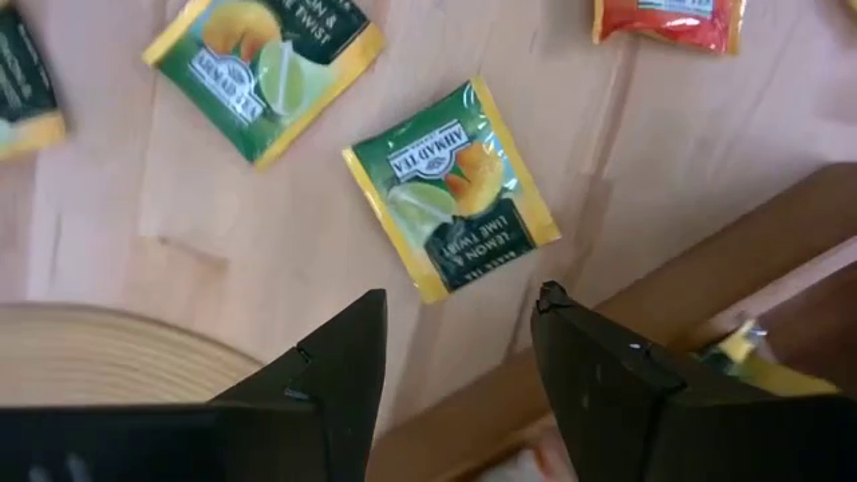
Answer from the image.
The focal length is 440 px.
How would you describe where the yellow lemon-and-lime tea sachet at pixel (31,118) is, relative to the fingers, on all three gripper axes?
1. 17 centimetres to the right, 4 centimetres down and 9 centimetres forward
2. 17 centimetres to the left, 4 centimetres up and 9 centimetres forward
3. 17 centimetres to the right, 4 centimetres up and 9 centimetres forward
4. 17 centimetres to the left, 4 centimetres down and 9 centimetres forward
2.
The green-yellow square tea sachet at pixel (442,174): still ahead of the fingertips after they advance 10 centimetres in the direction they face?
1. No
2. Yes
1.
Need the vertical delta between the gripper's pointing axis and the orange-red sachet at pixel (698,24) in tool coordinates.
1. 7 centimetres down
2. 7 centimetres up
2.
My fingers vs the orange-red sachet at pixel (698,24): how far apart, left to right?
1. 10 centimetres to the right
2. 10 centimetres to the left
1.
Along the tool's pointing axis, how far past the tip is the orange-red sachet at pixel (698,24)?
1. 9 centimetres
2. 2 centimetres
3. 4 centimetres
4. 18 centimetres
1.
How should the TCP move vertically in its camera image, up or down, to point straight at the green-yellow square tea sachet at pixel (442,174)?
1. down
2. up
2.
